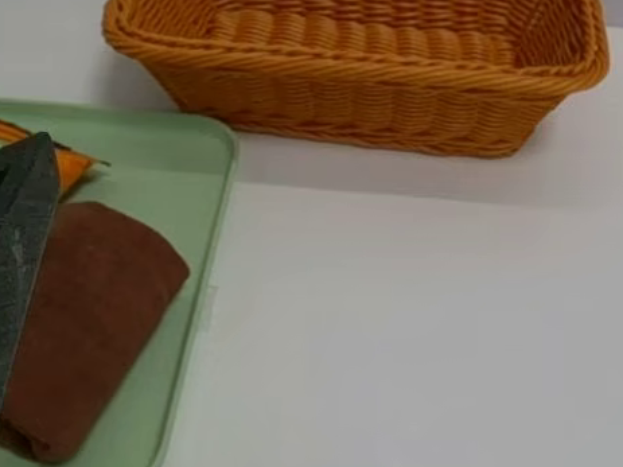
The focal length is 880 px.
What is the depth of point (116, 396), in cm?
42.9
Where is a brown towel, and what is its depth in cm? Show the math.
Pixel: (111, 277)
Endpoints: (54, 462), (130, 217)
Size in the image = √((130 − 54)² + (462 − 217)²) = 257 px
Actual size ≈ 12.1 cm
Depth = focal length × actual size ÷ size in the image = 880 × 12.1 ÷ 257 = 41.4 cm
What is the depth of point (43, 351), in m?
0.378
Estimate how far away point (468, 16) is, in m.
0.641
